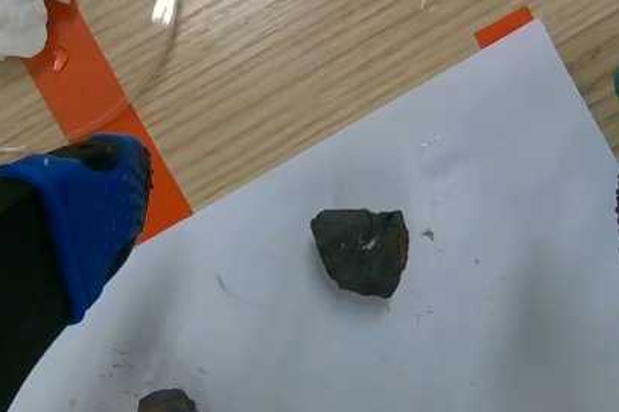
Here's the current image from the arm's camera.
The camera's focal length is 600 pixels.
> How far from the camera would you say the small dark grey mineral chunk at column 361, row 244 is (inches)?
5.9 inches.
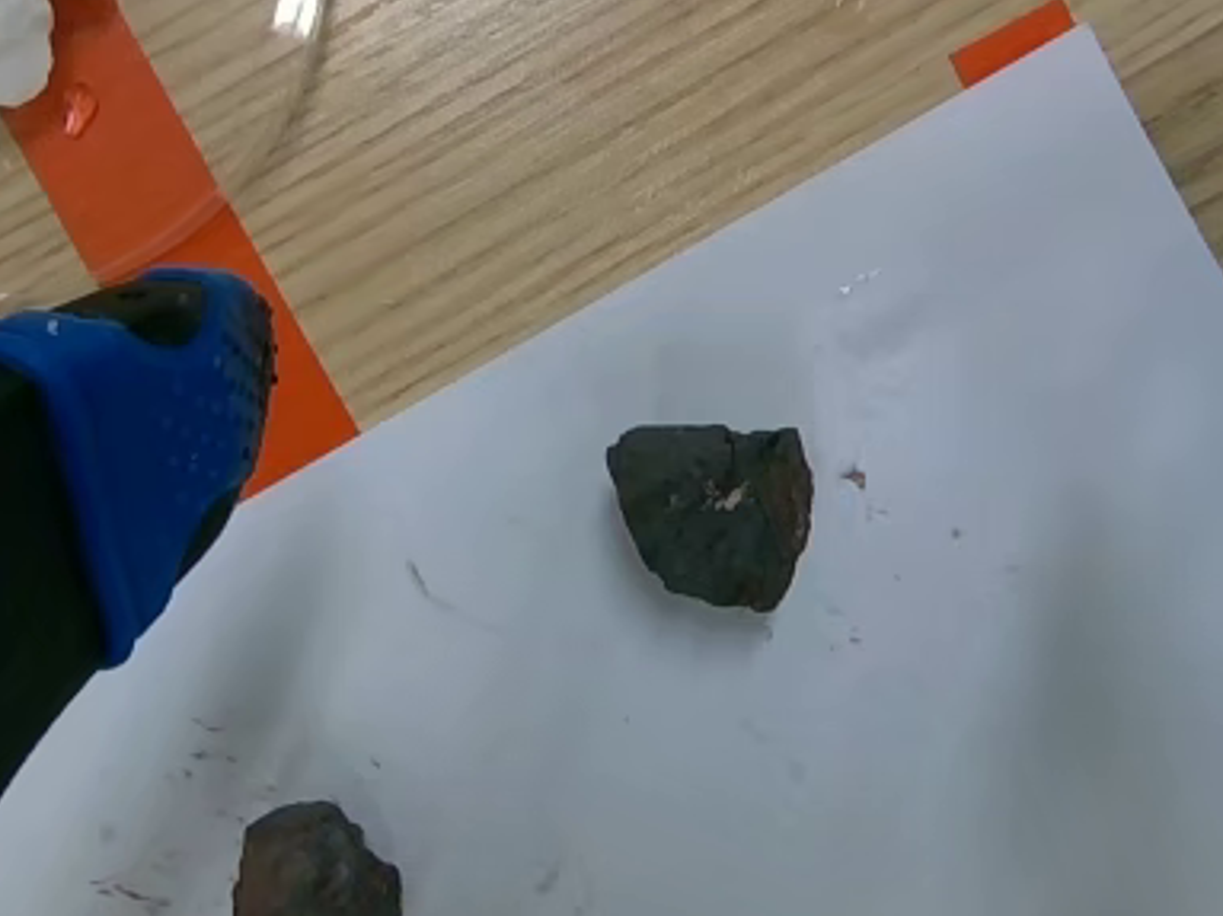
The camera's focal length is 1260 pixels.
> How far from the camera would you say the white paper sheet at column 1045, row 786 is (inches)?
6.7 inches.
